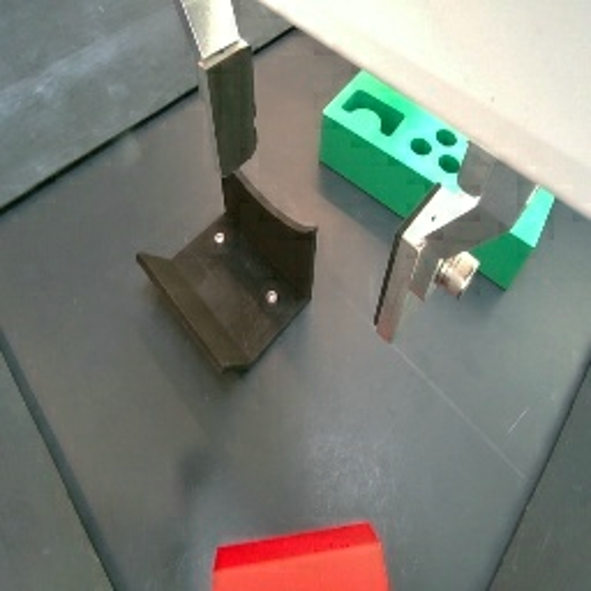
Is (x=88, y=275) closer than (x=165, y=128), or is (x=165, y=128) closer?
(x=88, y=275)

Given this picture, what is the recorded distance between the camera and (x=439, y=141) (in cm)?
39.2

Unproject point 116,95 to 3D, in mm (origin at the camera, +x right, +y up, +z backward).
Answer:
(-210, 183, -435)

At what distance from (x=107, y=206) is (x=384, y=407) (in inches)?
12.90

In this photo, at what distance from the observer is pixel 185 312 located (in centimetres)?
29.5

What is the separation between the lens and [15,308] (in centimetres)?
33.7

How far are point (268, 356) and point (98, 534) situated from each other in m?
0.161

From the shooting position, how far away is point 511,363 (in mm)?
318

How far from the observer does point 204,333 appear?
0.953 feet

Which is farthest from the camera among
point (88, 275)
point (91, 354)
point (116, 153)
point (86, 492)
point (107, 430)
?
point (116, 153)

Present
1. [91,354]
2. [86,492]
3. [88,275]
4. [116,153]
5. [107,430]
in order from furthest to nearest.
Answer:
[116,153], [88,275], [91,354], [107,430], [86,492]

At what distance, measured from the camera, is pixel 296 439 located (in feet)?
0.941

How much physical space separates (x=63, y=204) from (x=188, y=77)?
7.94 inches

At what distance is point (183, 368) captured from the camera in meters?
0.312

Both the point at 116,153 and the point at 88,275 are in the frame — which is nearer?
the point at 88,275

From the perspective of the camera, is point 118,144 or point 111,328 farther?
point 118,144

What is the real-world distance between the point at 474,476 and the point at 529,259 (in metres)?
0.194

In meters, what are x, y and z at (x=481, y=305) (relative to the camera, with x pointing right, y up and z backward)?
(0.185, -0.008, -0.344)

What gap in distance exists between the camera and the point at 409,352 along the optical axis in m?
0.322

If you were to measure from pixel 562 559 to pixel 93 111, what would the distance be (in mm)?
534

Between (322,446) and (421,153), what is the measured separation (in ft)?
0.837

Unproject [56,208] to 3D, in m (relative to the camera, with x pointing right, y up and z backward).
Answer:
(-0.255, 0.071, -0.392)

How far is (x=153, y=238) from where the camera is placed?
0.375m
